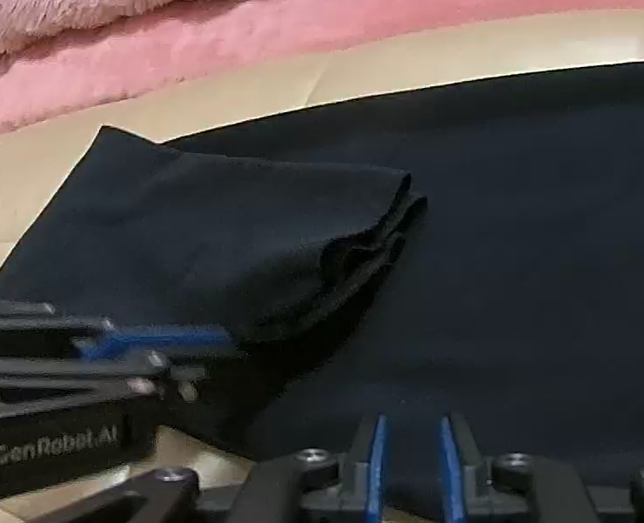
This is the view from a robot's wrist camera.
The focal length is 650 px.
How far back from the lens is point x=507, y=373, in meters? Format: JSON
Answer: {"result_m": 0.199}
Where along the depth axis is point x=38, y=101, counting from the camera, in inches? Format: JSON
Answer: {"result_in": 22.6}
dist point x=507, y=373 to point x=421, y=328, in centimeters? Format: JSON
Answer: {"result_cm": 3.5}
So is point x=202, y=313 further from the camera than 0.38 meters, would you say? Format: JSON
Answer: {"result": false}
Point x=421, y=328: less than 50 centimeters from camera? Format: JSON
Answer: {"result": true}
